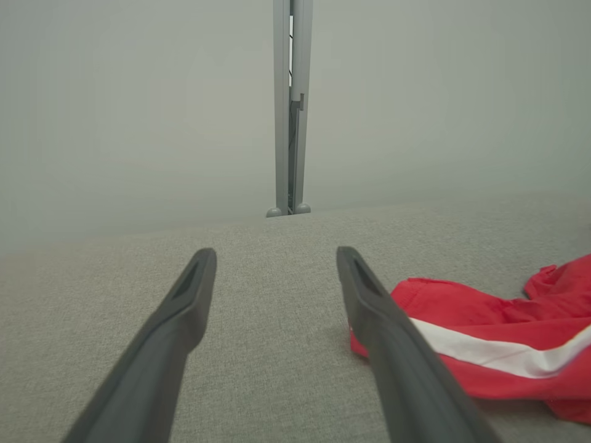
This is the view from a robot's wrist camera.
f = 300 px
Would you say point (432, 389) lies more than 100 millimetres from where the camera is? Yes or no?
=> no
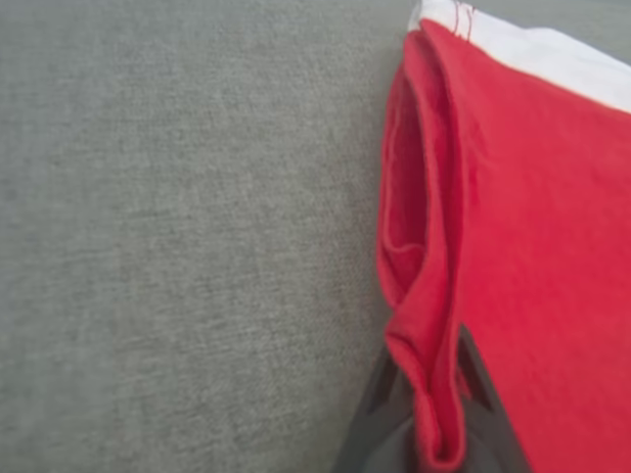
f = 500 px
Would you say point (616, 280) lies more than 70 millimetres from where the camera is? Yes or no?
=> yes
